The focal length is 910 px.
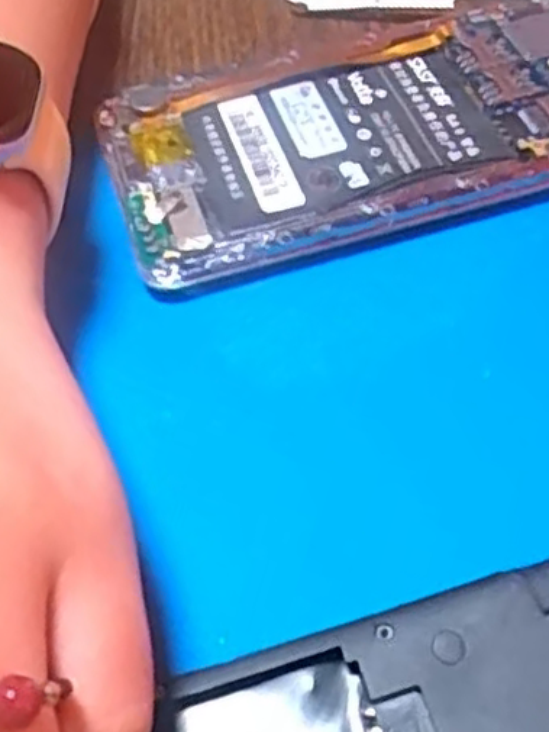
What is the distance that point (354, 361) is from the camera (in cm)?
20.6

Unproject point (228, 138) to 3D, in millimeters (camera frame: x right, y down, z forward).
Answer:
(-12, -58, 228)

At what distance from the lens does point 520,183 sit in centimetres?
21.3

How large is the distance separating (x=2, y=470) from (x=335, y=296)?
3.84 inches

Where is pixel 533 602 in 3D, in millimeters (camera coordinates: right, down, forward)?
(42, 38, 149)

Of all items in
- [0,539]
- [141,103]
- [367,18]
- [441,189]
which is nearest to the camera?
[0,539]

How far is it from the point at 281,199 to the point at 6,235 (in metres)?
0.068

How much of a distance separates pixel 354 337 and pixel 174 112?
0.079 metres

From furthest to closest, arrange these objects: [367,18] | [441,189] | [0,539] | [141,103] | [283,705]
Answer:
[367,18] > [141,103] > [441,189] > [283,705] > [0,539]

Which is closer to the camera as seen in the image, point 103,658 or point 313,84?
point 103,658

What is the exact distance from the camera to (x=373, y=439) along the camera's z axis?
21.0 centimetres

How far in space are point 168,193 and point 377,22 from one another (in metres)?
0.098

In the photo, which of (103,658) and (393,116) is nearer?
(103,658)

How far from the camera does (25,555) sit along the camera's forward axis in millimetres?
122

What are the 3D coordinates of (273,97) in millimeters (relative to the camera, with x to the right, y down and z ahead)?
(0, -71, 235)

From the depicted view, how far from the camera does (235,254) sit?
0.660 ft

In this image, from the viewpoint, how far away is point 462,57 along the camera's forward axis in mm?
236

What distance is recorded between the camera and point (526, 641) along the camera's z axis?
0.146m

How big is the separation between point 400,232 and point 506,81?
5.5cm

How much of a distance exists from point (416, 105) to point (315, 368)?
0.253ft

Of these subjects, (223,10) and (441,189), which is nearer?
(441,189)

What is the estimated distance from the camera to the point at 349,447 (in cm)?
21.2

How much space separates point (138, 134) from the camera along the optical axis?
230 millimetres
